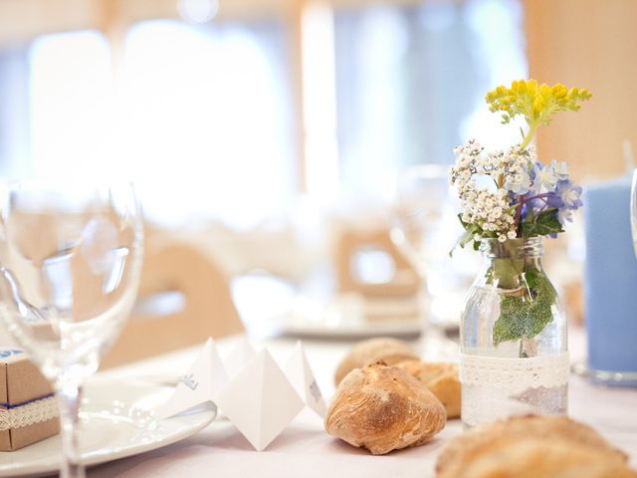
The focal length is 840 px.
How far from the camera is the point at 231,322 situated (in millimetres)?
1582

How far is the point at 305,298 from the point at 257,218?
14.8 feet

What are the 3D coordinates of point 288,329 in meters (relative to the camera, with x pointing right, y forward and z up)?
(-0.05, 1.31, -0.14)

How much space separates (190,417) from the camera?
681 mm

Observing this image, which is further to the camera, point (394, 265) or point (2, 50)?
point (2, 50)

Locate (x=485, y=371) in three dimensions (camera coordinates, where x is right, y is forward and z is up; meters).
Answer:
(0.13, 0.64, -0.10)

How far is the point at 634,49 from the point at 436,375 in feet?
5.45

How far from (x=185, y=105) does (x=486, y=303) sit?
644cm

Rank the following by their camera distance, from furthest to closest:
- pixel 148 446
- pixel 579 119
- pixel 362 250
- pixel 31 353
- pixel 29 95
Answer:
pixel 29 95 → pixel 362 250 → pixel 579 119 → pixel 148 446 → pixel 31 353

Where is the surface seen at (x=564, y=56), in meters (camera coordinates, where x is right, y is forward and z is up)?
(0.43, 1.46, 0.32)

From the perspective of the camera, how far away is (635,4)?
3.49 meters

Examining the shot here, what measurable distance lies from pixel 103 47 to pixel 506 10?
345 centimetres

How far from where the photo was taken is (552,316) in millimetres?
640

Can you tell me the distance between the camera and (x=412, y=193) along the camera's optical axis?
1163mm

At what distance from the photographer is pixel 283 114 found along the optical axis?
22.1ft

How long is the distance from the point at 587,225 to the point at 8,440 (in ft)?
2.05

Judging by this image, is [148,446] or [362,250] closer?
[148,446]

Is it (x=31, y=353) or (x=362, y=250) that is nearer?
(x=31, y=353)

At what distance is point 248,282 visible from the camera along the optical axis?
17.3ft

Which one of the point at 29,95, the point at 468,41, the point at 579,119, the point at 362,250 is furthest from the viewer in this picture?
the point at 29,95

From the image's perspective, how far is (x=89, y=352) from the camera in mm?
498

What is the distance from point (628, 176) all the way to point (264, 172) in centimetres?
597

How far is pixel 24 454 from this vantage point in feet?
2.04
